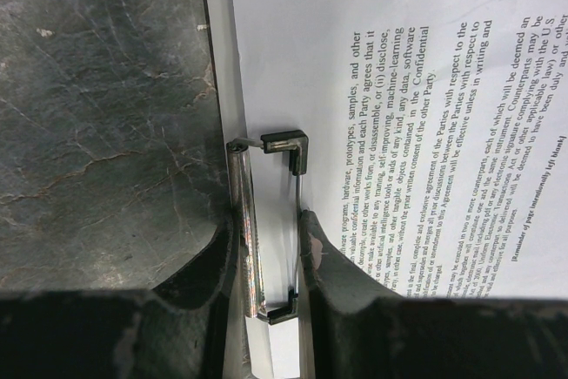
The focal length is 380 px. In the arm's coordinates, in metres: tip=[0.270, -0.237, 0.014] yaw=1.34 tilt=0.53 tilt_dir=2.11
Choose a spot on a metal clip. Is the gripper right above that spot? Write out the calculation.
Metal clip: pixel (283, 141)
Where the gripper would land: (270, 214)
Gap right in the image: about 0.002 m
Gap up in the image: about 0.034 m
Image right, in the arm's axes = (cos(yaw), sin(yaw)) = (cos(1.34), sin(1.34)) = (0.229, 0.973)
Image up, in the arm's axes = (-sin(yaw), cos(yaw)) = (-0.973, 0.229)
Move = gap right * image right + gap up * image up = 0.002 * (0.229, 0.973) + 0.034 * (-0.973, 0.229) = (-0.033, 0.010) m
New position = tip + move = (0.270, -0.237) + (-0.033, 0.010) = (0.237, -0.227) m
Length of the move = sqrt((-0.033)^2 + 0.010^2) = 0.034 m
Lined up (within 0.02 m)? 0.034 >= 0.02, so no
